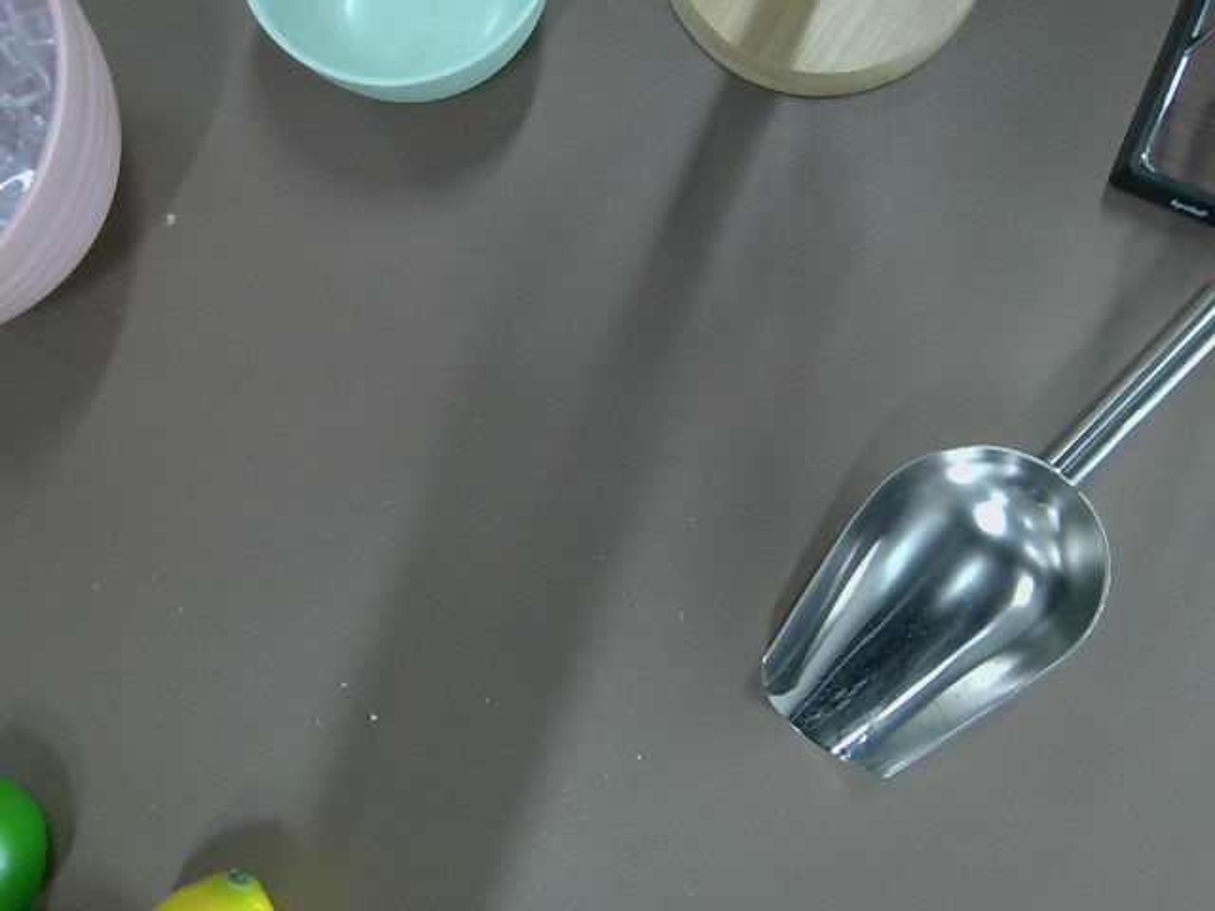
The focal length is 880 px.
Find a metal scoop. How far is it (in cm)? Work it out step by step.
Position in the image: (940, 608)
Edge pixels: (961, 448), (1087, 636)
Apparent size = √((1087 − 961)² + (636 − 448)²) = 226 px
Real size ≈ 8.7 cm
Distance from the camera = focal length × real size ÷ apparent size = 880 × 8.7 ÷ 226 = 33.9 cm
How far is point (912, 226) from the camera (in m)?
0.392
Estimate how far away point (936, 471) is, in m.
0.354
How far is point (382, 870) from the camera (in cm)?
38.0
